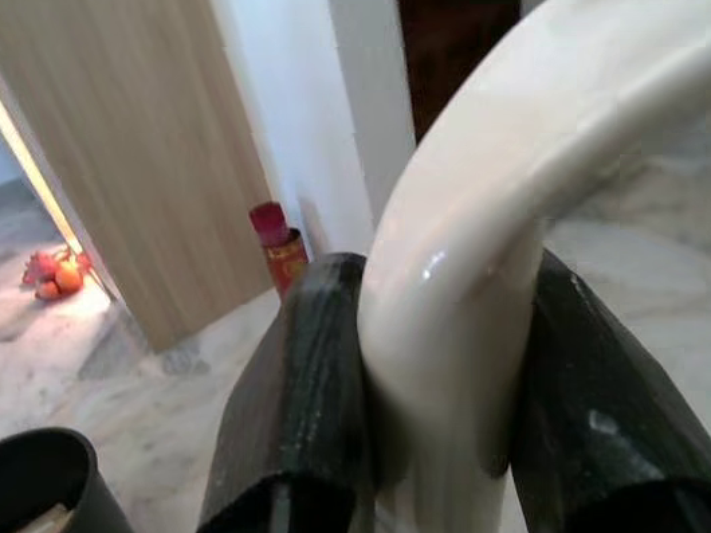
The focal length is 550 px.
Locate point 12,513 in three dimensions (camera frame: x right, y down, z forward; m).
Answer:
(-0.559, 0.403, 0.886)

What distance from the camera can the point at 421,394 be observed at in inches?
2.51

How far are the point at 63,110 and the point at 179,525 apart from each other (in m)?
0.823

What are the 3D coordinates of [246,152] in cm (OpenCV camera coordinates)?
(-26.9, -28.1, 135.2)

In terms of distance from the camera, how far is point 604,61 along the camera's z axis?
0.278 ft

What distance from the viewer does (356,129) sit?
992 mm

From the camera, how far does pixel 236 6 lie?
3.579 feet

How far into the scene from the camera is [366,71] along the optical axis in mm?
960

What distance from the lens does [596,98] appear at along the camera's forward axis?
0.271ft

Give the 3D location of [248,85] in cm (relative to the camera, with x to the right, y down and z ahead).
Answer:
(-23.6, -40.3, 121.9)

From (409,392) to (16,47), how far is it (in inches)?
47.26

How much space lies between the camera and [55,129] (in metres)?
1.092

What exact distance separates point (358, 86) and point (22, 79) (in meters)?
0.632

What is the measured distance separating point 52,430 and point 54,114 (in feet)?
1.999

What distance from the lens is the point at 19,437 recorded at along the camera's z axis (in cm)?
87.0

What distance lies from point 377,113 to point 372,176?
11.9cm

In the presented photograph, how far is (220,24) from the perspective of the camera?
1183 mm

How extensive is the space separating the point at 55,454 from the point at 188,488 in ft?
0.835
